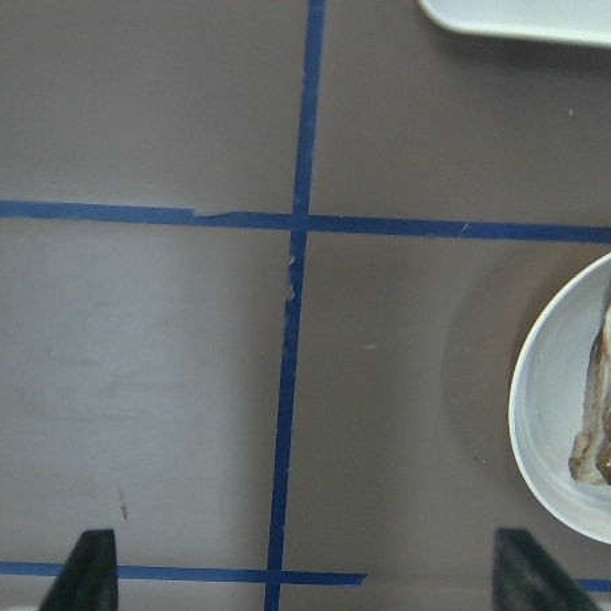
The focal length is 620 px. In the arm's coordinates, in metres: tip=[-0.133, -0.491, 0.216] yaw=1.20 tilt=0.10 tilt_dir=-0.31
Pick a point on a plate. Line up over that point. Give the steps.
Plate: pixel (548, 379)
Spot straight below the gripper: (269, 337)
Error right in the image ≈ 0.177 m
Error up in the image ≈ -0.028 m
Image right, in the arm's axes = (cos(yaw), sin(yaw)) = (cos(1.20), sin(1.20)) = (0.362, 0.932)
Image up, in the arm's axes = (-sin(yaw), cos(yaw)) = (-0.932, 0.362)
Move = error right * image right + error up * image up = 0.177 * (0.362, 0.932) + (-0.028) * (-0.932, 0.362) = (0.090, 0.155) m
New position = tip + move = (-0.133, -0.491) + (0.090, 0.155) = (-0.043, -0.336) m
Length of the move = sqrt(0.090^2 + 0.155^2) = 0.179 m
Lined up to begin with (within 0.02 m)? 0.179 >= 0.02, so no
